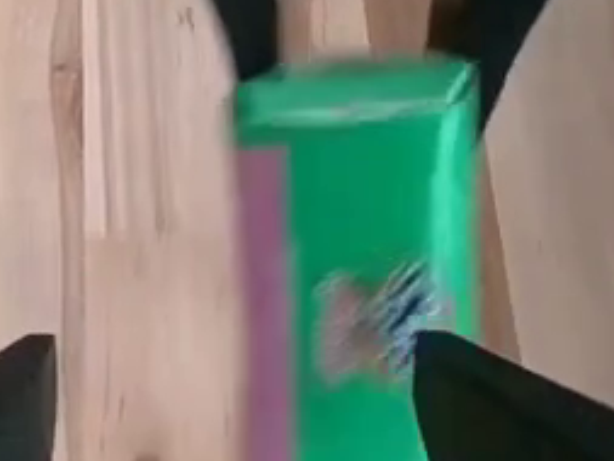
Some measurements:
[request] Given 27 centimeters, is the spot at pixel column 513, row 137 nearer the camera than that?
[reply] No
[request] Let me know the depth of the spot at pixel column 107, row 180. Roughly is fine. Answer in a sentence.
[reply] Along the camera's viewing axis, the spot at pixel column 107, row 180 is 34 centimeters out.
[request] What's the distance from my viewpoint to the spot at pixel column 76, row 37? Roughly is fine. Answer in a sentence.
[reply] Relative to the camera, the spot at pixel column 76, row 37 sits at a depth of 36 centimeters.
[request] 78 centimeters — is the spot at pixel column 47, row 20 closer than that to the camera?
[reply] Yes
